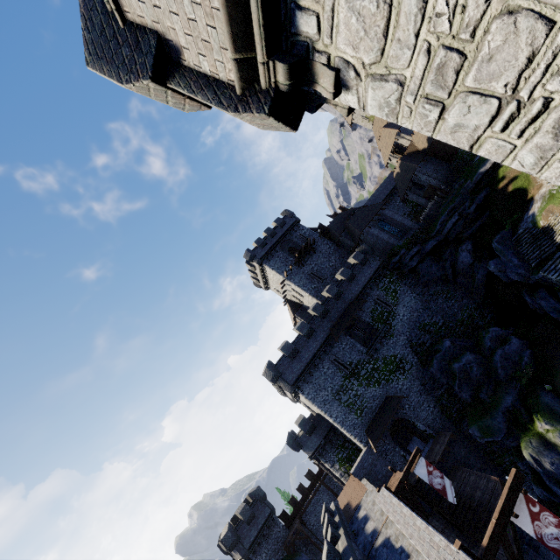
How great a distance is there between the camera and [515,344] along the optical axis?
25906mm

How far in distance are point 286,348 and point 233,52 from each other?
99.7ft

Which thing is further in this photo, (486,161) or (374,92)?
(486,161)

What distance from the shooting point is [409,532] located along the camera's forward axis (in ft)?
40.8

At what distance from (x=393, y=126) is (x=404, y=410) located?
41.9m

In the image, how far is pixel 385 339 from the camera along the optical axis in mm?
32250

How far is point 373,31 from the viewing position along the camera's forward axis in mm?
2695

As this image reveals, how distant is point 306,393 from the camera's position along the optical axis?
30453 millimetres

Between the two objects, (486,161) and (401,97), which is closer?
(401,97)

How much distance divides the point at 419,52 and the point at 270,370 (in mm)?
30818

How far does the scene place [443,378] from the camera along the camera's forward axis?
92.1 ft

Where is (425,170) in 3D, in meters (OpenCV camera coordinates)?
(20.49, -15.44, 39.38)

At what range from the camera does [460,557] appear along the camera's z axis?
29.6 feet

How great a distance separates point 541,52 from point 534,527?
1457cm

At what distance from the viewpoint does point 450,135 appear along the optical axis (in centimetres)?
305

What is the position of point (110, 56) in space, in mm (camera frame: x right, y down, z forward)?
(-2792, -3687, 4617)

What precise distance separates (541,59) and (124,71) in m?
5.37

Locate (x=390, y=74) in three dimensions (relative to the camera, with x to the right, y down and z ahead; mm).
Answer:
(1138, -2110, 2879)

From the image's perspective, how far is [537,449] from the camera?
20.7 meters

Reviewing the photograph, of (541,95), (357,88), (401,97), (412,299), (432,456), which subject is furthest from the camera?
(412,299)

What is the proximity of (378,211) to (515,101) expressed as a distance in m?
40.2

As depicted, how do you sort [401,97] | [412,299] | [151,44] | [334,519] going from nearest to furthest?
[401,97] → [151,44] → [334,519] → [412,299]

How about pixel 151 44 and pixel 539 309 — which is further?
pixel 539 309
